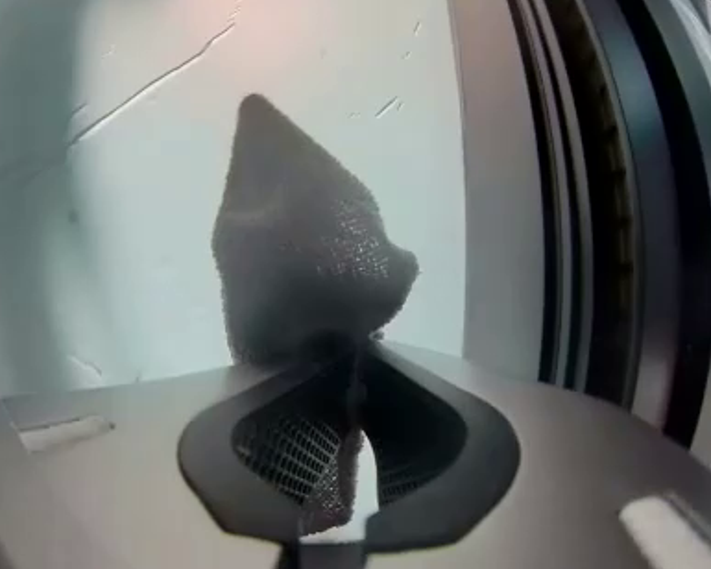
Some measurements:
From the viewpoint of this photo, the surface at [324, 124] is 4.8 in away.
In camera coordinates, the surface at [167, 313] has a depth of 4.8 in.
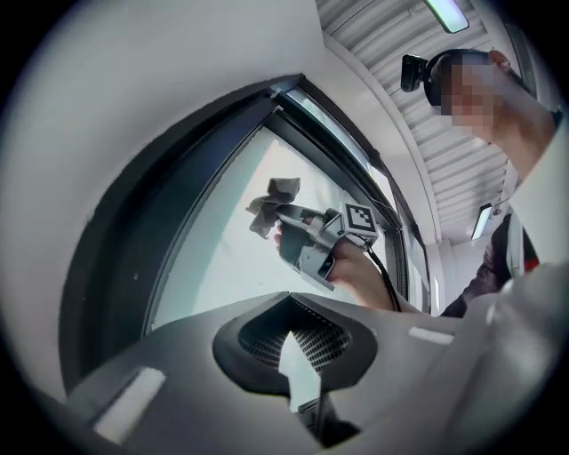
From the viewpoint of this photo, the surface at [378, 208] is 20.6 in away.
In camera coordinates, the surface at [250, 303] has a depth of 3.3 in.
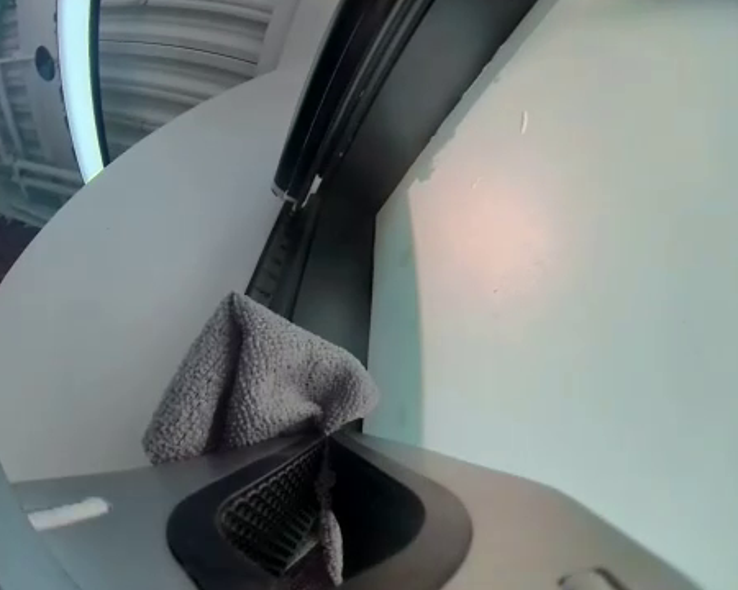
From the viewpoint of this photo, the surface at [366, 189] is 9.3 in away.
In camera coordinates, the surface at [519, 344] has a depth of 3.2 in.
